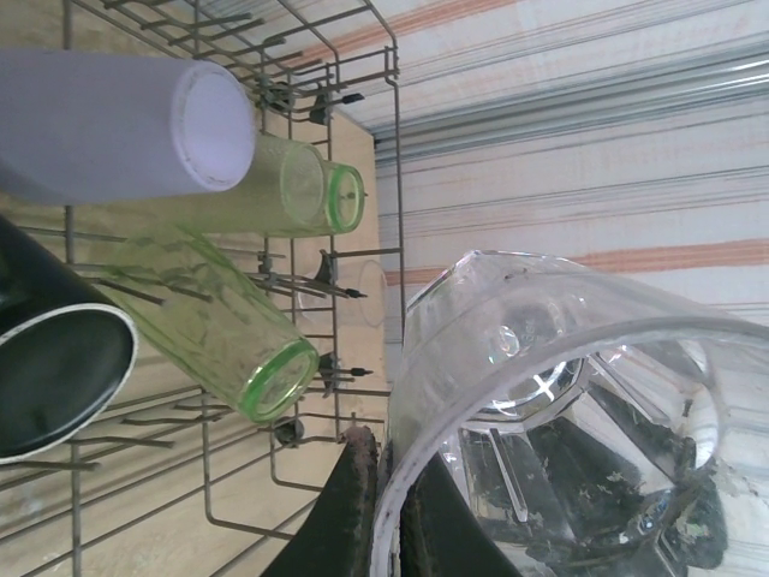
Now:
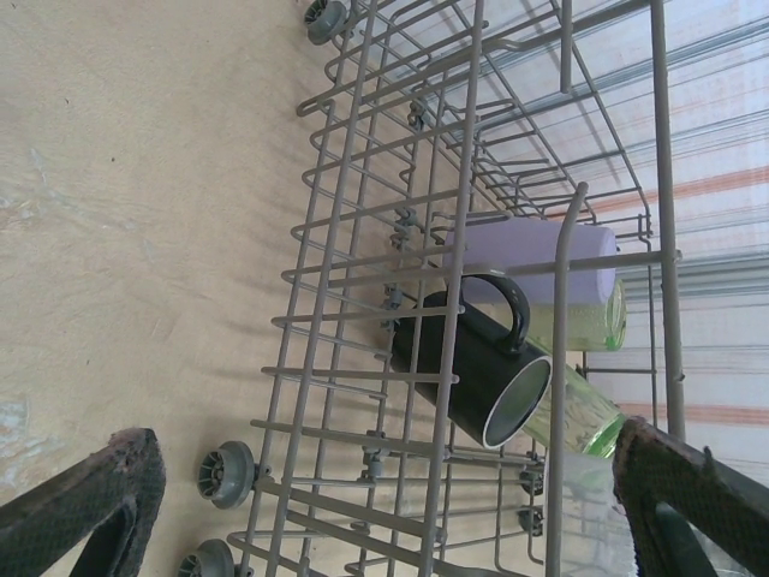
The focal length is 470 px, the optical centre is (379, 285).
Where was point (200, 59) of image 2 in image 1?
out of view
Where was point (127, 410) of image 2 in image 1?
out of view
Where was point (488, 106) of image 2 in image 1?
out of view
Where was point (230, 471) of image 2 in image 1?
out of view
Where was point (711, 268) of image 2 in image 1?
[499, 112]
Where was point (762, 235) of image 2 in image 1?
[540, 69]
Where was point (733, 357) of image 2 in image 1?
[517, 209]
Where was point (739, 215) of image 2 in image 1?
[512, 45]
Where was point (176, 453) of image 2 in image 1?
out of view
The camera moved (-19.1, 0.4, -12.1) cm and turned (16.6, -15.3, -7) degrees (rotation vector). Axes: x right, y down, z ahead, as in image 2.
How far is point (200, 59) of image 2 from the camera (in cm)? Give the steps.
In image 1: out of view, so can't triangulate
Depth by eye ~ 29.7 cm
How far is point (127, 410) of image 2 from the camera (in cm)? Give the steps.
In image 1: out of view, so can't triangulate
Depth by eye ~ 24.2 cm
